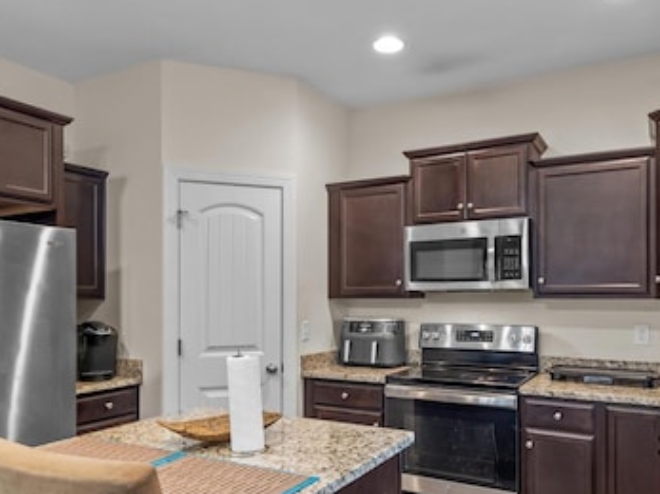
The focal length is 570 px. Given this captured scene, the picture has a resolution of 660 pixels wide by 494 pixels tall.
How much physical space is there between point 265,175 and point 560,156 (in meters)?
1.83

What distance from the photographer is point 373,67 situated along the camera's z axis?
3.67m

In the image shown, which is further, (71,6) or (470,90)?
(470,90)

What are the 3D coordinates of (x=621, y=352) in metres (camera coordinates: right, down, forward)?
(1.74, 0.64, 3.33)

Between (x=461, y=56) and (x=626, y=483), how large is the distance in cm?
251

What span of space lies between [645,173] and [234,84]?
97.3 inches

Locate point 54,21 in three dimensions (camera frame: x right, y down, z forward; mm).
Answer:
(-1412, -1146, 3046)

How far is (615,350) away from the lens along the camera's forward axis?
335cm

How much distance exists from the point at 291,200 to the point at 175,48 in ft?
3.71

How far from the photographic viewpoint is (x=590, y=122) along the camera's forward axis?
3557 millimetres

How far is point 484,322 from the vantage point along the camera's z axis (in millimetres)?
3765

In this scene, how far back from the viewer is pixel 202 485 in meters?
1.35

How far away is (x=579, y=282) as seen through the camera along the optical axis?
3.22m

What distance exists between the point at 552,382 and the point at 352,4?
2.25 meters

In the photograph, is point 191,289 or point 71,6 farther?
point 191,289

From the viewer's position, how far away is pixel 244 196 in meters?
3.69

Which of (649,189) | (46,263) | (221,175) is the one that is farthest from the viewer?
(221,175)

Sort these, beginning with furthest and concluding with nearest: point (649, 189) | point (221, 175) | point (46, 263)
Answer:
point (221, 175), point (649, 189), point (46, 263)

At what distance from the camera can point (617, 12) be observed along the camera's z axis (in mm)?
2907

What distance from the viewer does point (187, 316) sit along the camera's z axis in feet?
11.3

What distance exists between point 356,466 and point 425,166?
256 centimetres

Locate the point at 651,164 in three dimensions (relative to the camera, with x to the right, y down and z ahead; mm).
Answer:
(1720, -435, 3047)

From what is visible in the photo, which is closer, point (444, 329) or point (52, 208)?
point (52, 208)
